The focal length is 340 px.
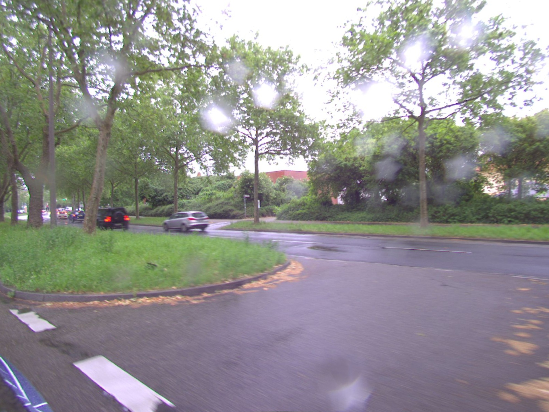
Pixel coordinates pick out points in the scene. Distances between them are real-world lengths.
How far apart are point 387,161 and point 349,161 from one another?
14.4ft

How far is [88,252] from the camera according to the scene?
8.16 meters

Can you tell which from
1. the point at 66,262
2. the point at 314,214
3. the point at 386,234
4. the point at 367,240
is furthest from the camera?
the point at 314,214

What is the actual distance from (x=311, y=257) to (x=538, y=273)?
6225mm

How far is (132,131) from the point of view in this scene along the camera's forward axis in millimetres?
32062

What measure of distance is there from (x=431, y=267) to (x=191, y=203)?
4416 cm

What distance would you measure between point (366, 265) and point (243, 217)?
27852mm

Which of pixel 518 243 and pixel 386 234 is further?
pixel 386 234

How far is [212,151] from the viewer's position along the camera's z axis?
33.5 m

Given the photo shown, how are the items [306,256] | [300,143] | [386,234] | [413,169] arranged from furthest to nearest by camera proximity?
[300,143]
[413,169]
[386,234]
[306,256]

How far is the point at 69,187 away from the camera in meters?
70.5

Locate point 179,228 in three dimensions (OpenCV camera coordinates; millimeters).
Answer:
(-6870, 1619, 25166)

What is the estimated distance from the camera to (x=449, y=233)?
51.7 feet

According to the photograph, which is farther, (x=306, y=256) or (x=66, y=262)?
(x=306, y=256)

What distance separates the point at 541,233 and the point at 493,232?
1773 mm

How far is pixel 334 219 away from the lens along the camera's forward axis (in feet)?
92.0

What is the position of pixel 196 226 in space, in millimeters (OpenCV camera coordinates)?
(-5374, 1359, 23876)

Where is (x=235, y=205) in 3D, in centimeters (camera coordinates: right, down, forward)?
(-456, -11, 4022)

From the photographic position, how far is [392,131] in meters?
21.5

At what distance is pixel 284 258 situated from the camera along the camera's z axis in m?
9.45

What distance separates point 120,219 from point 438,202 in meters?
24.2

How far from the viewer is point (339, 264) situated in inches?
394
